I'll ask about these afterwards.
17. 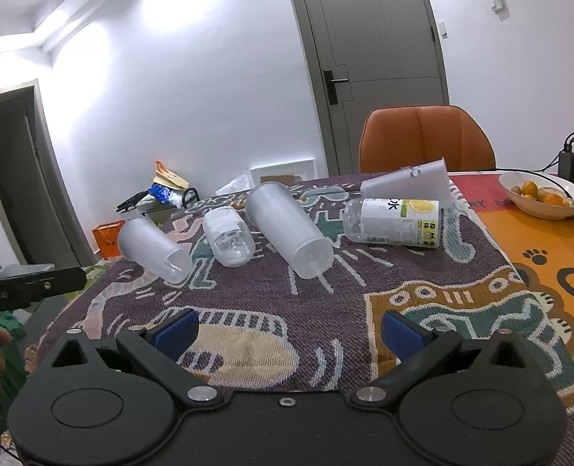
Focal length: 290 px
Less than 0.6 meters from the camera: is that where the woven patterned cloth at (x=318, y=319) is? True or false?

True

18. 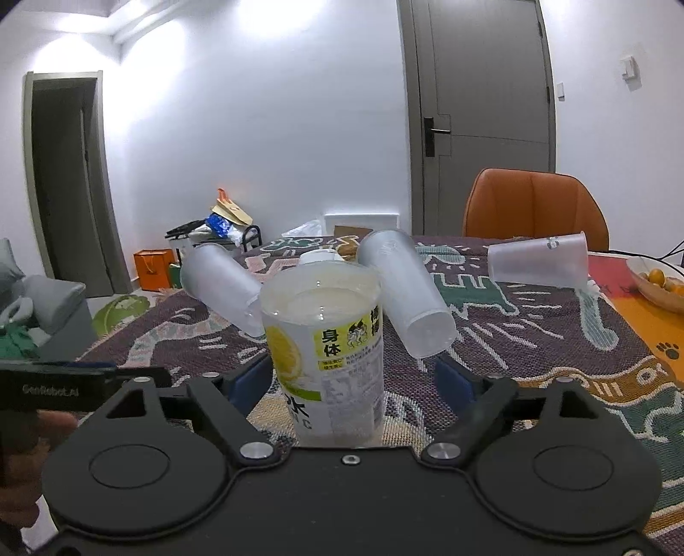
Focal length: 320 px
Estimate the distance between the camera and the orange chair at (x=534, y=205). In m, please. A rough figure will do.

Approximately 0.82 meters

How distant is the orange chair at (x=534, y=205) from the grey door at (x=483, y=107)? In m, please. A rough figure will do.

Approximately 1.01 meters

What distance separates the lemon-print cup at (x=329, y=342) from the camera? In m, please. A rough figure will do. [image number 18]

Approximately 0.14 meters

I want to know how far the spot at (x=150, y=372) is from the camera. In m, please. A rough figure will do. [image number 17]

Approximately 0.06 meters

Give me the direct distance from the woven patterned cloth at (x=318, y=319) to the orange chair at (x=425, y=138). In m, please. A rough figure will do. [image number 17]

Approximately 0.81 meters

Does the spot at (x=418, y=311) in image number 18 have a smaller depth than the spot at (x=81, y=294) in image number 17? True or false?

True

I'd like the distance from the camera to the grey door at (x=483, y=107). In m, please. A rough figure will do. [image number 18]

Approximately 1.47 meters

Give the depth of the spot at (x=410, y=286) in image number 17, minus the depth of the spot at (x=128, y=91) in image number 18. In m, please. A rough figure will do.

-1.52 meters

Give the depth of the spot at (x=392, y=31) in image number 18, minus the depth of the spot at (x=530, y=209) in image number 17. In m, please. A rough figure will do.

1.03 meters

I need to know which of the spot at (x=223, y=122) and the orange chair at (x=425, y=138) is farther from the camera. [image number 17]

The spot at (x=223, y=122)

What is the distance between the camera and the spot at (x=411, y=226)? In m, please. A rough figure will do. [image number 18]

Approximately 1.83 meters

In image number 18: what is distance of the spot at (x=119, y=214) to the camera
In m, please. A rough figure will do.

Approximately 2.15 meters

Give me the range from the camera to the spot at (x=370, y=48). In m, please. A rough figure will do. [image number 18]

Approximately 1.46 meters

